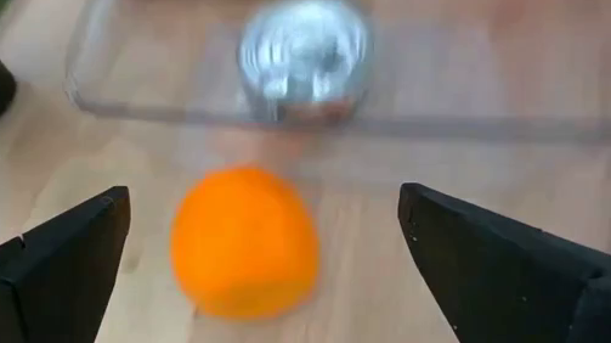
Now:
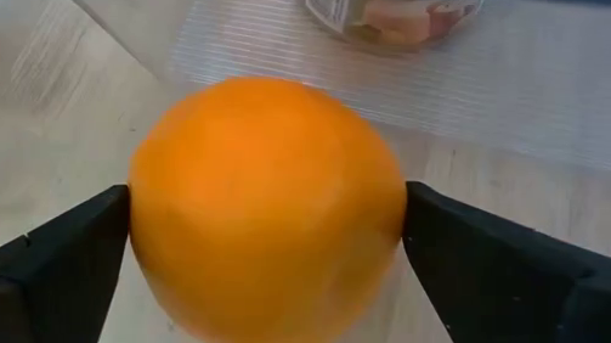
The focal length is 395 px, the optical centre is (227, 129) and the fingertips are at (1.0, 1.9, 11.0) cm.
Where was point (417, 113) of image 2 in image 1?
[321, 170]
